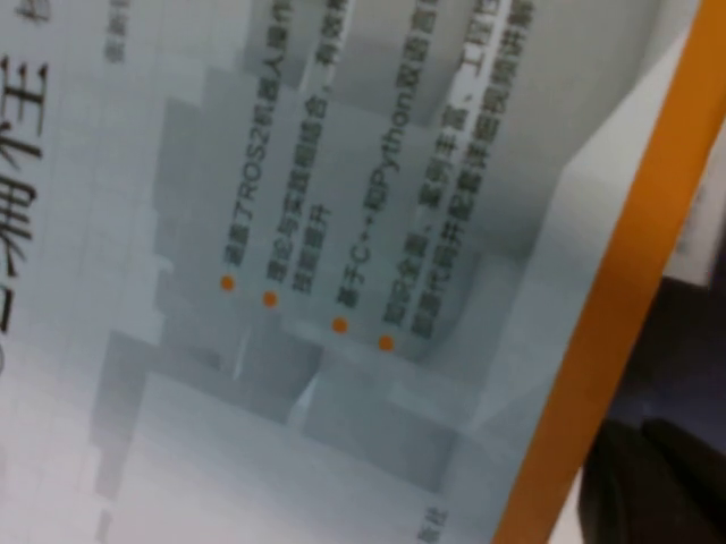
Along the camera's viewing axis, the spot at pixel (x=687, y=440) is 0.106 m out.
The 3D distance between the spot at pixel (x=623, y=430) and the spot at pixel (x=636, y=526) comes to 0.029 m.
By my estimate, the spot at pixel (x=655, y=476) is 0.094 m from the camera.
A string stretched from the spot at pixel (x=655, y=476) to the spot at pixel (x=683, y=477) would measure 0.005 m.
The photo places the spot at pixel (x=683, y=477) at a depth of 0.095 m.
